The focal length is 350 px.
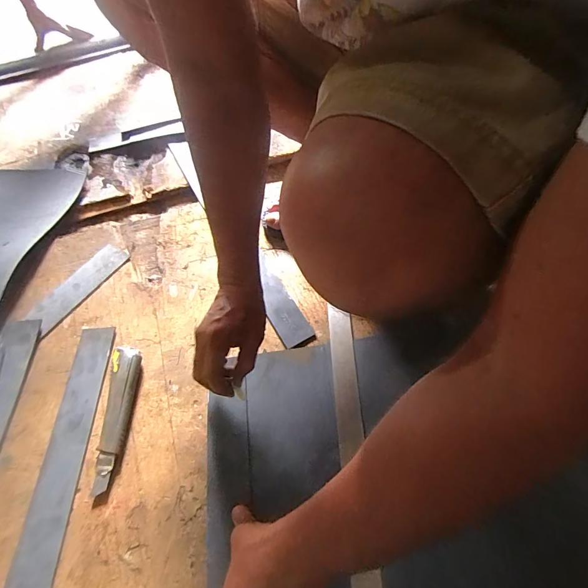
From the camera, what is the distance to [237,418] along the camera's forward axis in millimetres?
448

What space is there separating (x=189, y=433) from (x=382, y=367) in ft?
0.879

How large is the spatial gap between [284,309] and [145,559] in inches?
13.46

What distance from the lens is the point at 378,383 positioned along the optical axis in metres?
0.468

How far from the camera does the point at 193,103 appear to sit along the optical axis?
36.2 centimetres

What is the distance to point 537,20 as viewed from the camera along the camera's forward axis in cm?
15.2

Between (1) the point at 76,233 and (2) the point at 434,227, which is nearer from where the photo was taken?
(2) the point at 434,227

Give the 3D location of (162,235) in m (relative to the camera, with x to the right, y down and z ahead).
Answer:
(-0.239, -0.107, 0.636)

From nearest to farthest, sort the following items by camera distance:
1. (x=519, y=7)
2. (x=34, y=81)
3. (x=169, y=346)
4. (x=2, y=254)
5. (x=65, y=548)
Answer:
(x=519, y=7) → (x=65, y=548) → (x=169, y=346) → (x=2, y=254) → (x=34, y=81)

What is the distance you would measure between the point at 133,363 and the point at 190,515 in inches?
8.01

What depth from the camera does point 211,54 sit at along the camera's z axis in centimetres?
34.6

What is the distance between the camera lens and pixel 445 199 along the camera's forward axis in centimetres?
15.7

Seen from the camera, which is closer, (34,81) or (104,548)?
(104,548)

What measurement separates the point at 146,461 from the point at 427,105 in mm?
466

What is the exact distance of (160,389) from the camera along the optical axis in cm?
48.1

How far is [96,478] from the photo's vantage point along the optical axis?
16.39 inches

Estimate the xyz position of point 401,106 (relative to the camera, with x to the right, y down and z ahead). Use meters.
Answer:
(0.049, -0.086, 0.160)

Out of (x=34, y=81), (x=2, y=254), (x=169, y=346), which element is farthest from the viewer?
(x=34, y=81)

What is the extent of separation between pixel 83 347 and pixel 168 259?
0.189 m

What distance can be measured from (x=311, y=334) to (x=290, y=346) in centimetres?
3.7

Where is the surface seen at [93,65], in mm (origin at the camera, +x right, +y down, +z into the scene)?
(-543, -617, 946)

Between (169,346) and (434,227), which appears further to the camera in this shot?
(169,346)

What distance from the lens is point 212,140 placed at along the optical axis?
0.386 m
